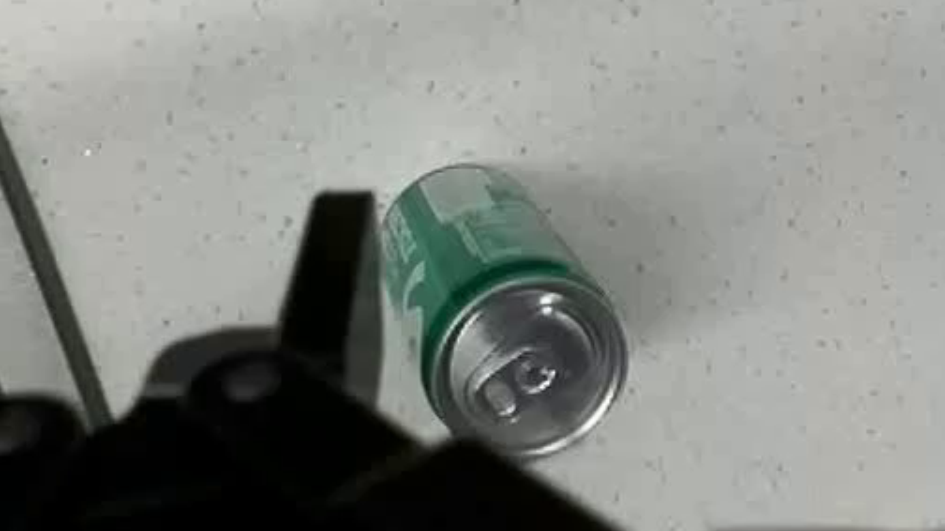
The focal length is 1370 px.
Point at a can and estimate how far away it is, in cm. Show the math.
Pixel: (497, 299)
Edges: (412, 345), (586, 272)
Size in pixels = sqrt((586 - 412)^2 + (345 - 272)^2) = 189 px
True size: about 5.2 cm
Depth = focal length * true size / size in pixels = 1370 * 5.2 / 189 = 37.7 cm
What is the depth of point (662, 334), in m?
0.489
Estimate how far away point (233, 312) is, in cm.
45.2
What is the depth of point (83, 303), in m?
0.440
